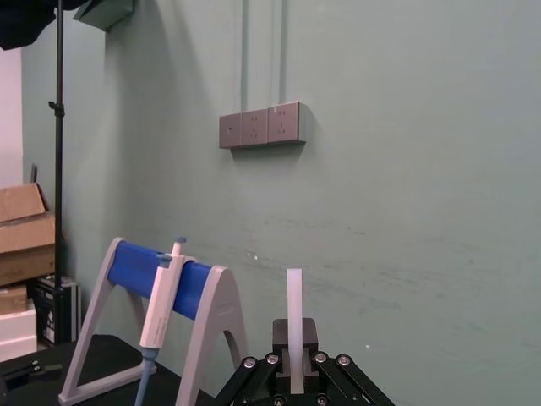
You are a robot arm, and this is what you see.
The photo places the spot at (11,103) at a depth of 212 cm.
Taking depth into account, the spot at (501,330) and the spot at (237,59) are 85 cm apart.
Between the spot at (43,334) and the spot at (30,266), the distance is 32 cm.
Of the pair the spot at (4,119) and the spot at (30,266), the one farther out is the spot at (4,119).
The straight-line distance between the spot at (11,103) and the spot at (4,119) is 11 cm.
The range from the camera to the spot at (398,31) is 64 cm.
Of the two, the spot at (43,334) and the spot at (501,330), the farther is the spot at (43,334).
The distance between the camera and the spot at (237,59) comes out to 91 cm.
